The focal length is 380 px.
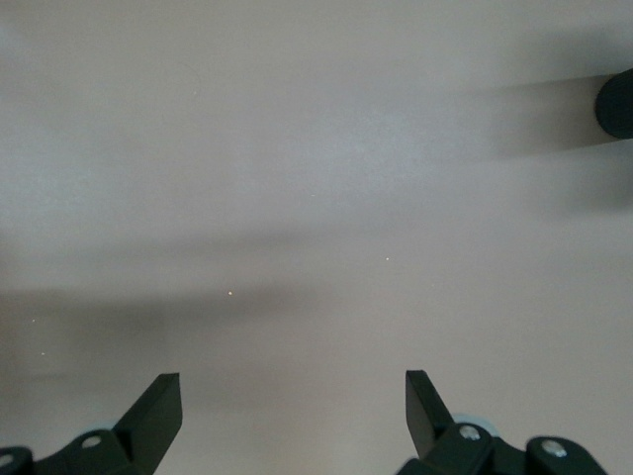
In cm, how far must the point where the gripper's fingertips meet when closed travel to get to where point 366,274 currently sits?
41.7

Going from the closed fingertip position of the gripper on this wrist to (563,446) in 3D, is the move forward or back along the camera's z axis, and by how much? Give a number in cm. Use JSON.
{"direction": "back", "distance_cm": 7.0}

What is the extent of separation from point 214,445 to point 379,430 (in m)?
0.27

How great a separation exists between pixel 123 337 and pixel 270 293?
0.24 m

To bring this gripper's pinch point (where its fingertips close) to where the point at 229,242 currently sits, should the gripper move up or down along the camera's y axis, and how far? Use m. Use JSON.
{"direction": "up", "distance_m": 0.054}

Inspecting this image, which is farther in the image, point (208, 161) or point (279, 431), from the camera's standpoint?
point (279, 431)

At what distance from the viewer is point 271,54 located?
1.755 feet

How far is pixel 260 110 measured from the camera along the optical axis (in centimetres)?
54.4

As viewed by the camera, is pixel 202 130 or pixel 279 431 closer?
pixel 202 130

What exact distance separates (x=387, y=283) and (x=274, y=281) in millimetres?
169

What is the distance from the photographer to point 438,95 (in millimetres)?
540

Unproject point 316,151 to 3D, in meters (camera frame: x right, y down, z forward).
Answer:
(-0.004, -0.125, 0.551)

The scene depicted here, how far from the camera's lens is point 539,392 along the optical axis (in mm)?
595

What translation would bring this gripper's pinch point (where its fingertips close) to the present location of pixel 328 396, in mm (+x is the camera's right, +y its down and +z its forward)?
(26, 186, 433)

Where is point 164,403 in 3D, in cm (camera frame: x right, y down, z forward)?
(-5.4, 5.8, 13.3)

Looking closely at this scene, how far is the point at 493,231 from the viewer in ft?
1.85

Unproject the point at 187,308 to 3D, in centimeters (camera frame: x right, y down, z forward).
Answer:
(-20.0, 10.5, 58.1)

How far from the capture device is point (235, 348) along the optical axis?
0.59m

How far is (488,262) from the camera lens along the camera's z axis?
0.57 metres

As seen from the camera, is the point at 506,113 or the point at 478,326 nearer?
the point at 506,113

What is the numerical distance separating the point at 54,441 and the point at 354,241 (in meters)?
0.58

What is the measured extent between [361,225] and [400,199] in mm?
67

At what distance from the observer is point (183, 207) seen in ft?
1.84

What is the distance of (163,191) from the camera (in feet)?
1.83

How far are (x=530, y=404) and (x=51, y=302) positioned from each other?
76.0 cm
